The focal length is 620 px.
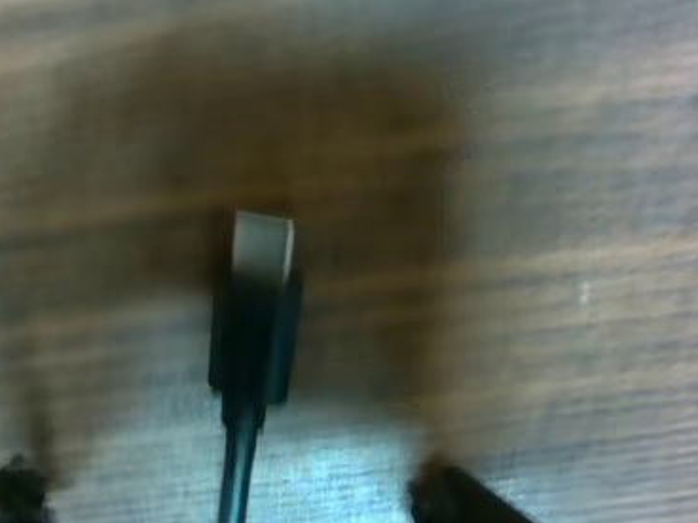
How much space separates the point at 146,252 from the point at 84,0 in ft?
0.11

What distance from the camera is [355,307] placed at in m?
0.09

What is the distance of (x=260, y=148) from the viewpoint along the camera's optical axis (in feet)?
0.27

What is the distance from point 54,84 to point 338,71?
0.124 ft

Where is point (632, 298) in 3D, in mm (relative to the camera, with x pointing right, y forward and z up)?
(40, 95, -5)

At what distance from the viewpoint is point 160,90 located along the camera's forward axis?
7.9cm

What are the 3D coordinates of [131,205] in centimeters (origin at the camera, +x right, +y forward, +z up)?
(-3.1, 8.3, 0.8)

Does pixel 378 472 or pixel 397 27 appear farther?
pixel 378 472

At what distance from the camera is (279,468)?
0.324ft

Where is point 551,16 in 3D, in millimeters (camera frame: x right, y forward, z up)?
(25, 82, 31)

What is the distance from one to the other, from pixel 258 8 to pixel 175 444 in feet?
0.22

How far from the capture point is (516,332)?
0.10m

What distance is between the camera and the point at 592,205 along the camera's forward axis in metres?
0.09

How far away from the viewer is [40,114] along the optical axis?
78 millimetres

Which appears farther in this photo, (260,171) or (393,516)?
(393,516)

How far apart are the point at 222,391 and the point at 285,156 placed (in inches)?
1.39

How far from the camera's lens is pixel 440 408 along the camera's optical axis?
0.322ft

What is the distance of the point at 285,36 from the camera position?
0.08 meters

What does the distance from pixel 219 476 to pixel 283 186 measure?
0.05 meters

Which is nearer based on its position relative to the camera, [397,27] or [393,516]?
[397,27]
